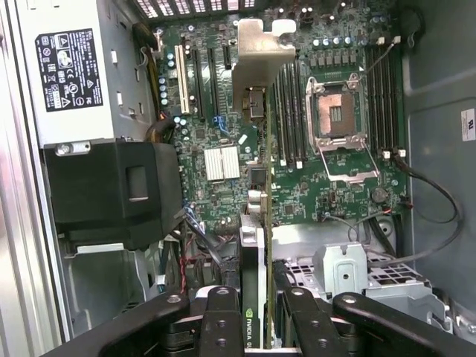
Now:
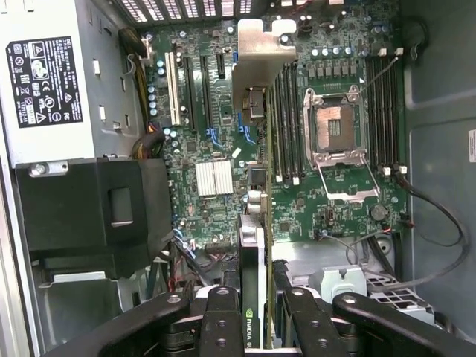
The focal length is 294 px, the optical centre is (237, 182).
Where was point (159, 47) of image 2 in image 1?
[169, 41]
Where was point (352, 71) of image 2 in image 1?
[352, 60]
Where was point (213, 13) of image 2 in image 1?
[220, 8]
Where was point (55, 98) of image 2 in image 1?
[78, 84]
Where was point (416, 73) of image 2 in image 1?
[413, 60]
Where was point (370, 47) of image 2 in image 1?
[369, 36]
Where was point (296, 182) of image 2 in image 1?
[299, 166]
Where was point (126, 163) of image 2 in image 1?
[142, 144]
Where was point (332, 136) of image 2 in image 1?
[333, 122]
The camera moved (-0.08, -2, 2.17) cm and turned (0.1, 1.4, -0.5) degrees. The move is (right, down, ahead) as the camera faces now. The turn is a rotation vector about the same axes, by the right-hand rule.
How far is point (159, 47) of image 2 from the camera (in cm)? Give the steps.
Same point in image 1: (169, 41)
Lens distortion: small
With the camera's turn undone = (169, 41) rotated by (-0.1, -1.4, 0.5) degrees = (163, 40)
Disparity in y = 40 - 47 = -7 px, too small to triangulate
Estimated depth: about 36.1 cm
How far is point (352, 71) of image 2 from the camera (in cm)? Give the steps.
Same point in image 1: (352, 60)
Lens distortion: small
With the camera's turn undone = (352, 60) rotated by (-0.1, -1.4, 0.5) degrees = (345, 63)
Disparity in y = 63 - 71 = -8 px, too small to triangulate
Estimated depth: about 36.1 cm
